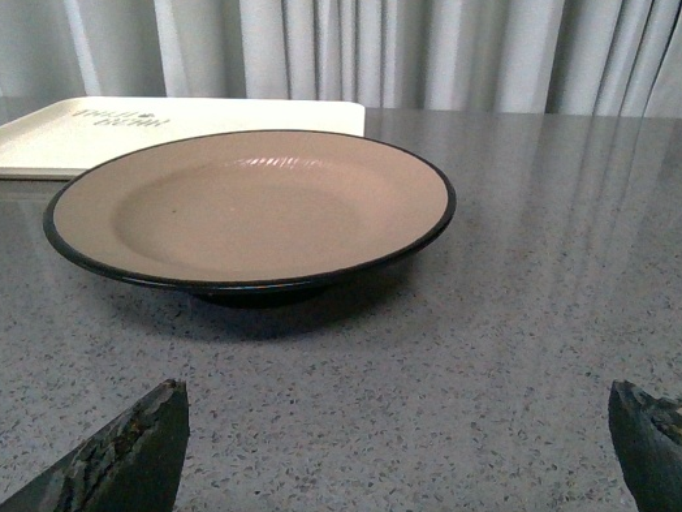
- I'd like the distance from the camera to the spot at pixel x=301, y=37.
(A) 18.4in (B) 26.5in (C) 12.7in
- (B)
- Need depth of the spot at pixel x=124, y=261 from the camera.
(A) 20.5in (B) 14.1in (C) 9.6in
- (C)
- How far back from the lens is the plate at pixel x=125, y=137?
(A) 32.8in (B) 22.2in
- (B)
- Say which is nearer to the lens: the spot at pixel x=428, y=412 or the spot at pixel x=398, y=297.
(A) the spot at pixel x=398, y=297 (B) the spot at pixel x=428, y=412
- (B)
